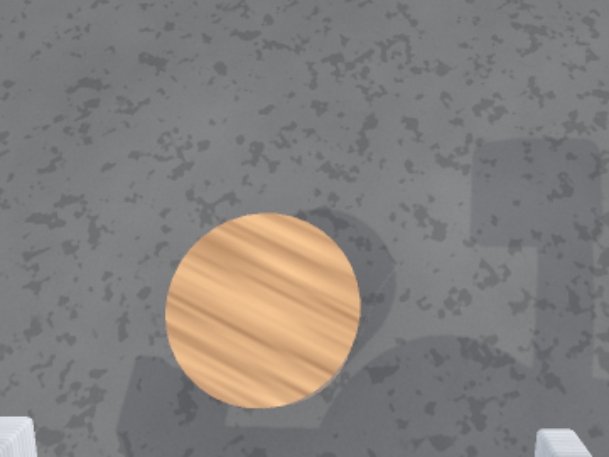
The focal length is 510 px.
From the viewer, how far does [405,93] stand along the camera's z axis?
0.169 m

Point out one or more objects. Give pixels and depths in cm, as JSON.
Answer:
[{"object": "cylinder", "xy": [264, 311], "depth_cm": 11.4}]

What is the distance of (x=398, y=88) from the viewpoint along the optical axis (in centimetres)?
17.0

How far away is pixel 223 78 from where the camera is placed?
17.4cm

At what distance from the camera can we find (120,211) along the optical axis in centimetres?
16.1

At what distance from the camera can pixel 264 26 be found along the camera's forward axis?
180mm

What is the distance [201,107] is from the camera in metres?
0.171

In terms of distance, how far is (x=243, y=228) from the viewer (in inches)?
4.75

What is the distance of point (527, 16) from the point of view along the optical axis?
0.578 ft
